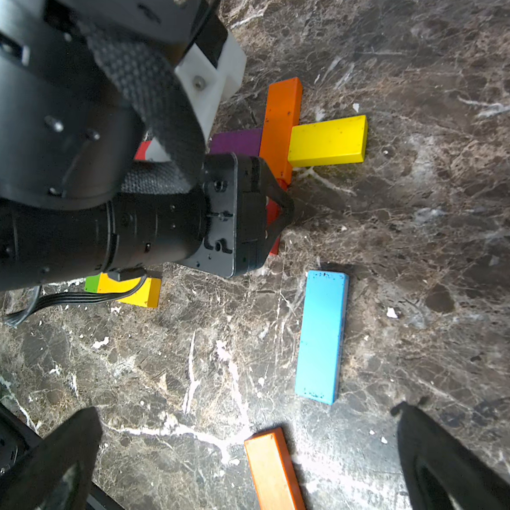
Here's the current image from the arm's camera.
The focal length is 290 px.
(1) move needed by the fingertips to reach the yellow block @ [329, 142], gripper frame
(in inches) Leave out the unit. Positive means right and down and forward.
Solution: 2.7, -2.3, 7.3
(2) The orange block @ [271, 465] sideways from the fingers: how far? (in inches) Leave out the unit. Positive means right.
Solution: 0.8
(3) How far am I from the cyan block @ [326, 289], measured at the fingertips? (in inches) Leave out the unit.
Solution: 5.5
(4) In the end effector frame, what up/down move lines me up with the orange block @ [271, 465]? (in inches) Leave out the unit. Positive means down.
Solution: 5.5
